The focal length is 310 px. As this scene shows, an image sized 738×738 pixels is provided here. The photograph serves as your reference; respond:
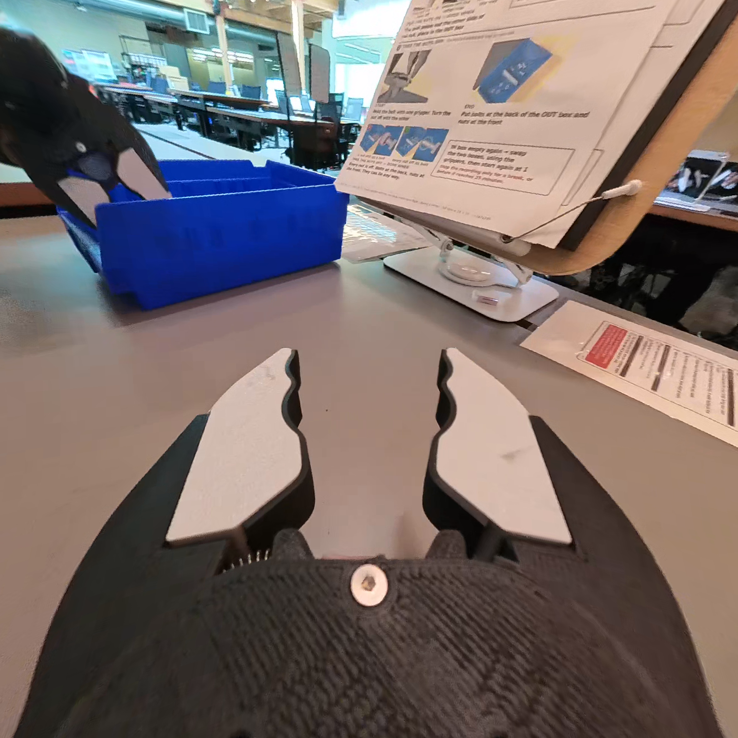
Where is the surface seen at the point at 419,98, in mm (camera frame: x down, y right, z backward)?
(-308, 58, -352)

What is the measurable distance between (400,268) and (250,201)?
221mm

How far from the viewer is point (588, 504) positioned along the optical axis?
0.067m

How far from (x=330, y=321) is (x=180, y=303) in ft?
0.540

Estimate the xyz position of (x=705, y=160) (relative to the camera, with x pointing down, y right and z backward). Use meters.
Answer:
(-0.764, 1.229, -1.132)

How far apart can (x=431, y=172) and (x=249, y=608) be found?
38.8 cm

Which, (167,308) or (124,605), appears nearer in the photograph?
(124,605)

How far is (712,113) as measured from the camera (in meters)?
0.214

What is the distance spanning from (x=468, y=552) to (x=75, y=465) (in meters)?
0.230

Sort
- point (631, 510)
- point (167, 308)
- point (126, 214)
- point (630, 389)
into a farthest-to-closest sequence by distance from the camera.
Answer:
point (167, 308)
point (630, 389)
point (126, 214)
point (631, 510)

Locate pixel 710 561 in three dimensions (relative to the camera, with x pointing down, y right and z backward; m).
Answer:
(0.109, 0.194, -0.176)

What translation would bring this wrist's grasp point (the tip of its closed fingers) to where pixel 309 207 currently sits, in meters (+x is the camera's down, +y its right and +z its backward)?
(-0.188, -0.072, -0.232)

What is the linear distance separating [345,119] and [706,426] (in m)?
5.961

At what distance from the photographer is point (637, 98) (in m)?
0.234

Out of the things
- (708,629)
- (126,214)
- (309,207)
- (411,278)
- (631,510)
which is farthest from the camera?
(411,278)

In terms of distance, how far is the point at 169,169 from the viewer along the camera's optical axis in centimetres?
42.6

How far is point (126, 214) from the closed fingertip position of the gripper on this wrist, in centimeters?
26.2

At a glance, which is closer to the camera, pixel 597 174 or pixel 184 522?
pixel 184 522

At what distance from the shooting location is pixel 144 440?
203 mm

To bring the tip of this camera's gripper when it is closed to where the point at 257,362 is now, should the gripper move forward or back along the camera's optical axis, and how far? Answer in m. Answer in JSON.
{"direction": "forward", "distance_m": 0.130}

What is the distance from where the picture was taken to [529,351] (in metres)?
0.328

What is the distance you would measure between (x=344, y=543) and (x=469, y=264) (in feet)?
1.460

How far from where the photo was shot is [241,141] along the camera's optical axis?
3462 millimetres

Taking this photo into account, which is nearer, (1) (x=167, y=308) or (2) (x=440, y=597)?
(2) (x=440, y=597)

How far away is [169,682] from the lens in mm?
41

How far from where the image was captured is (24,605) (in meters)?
0.134

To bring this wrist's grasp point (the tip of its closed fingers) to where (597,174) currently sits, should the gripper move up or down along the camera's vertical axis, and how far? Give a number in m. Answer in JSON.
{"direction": "up", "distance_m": 0.147}
